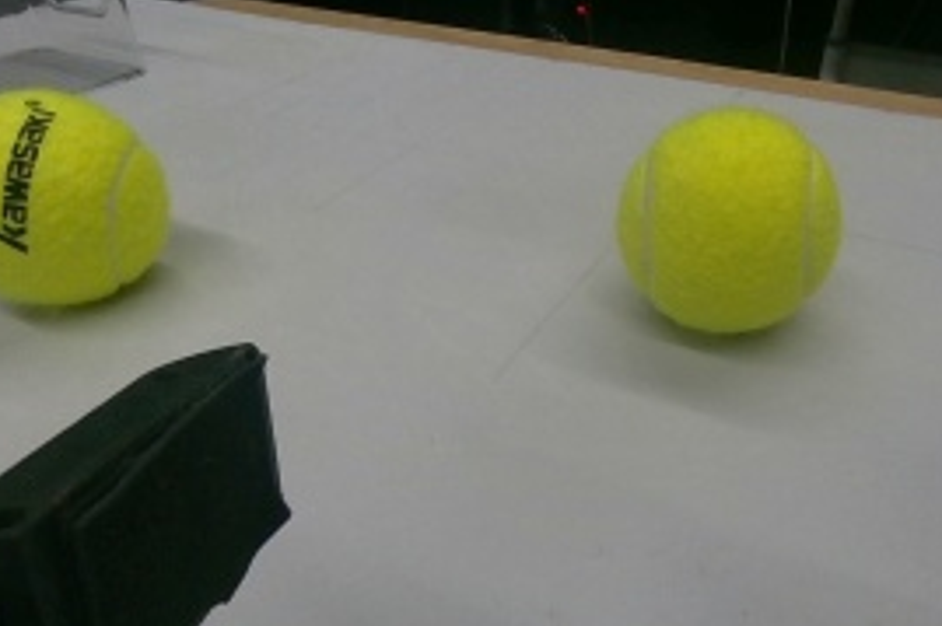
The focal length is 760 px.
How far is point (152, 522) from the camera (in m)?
0.067
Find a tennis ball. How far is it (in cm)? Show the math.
Location: (40, 183)
Endpoints: (40, 89), (40, 302)
Apparent size = 302 − 89 = 213 px
Real size ≈ 6.2 cm
Distance from the camera = focal length × real size ÷ apparent size = 760 × 6.2 ÷ 213 = 22.1 cm
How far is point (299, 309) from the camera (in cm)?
24.7
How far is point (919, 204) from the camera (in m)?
0.317
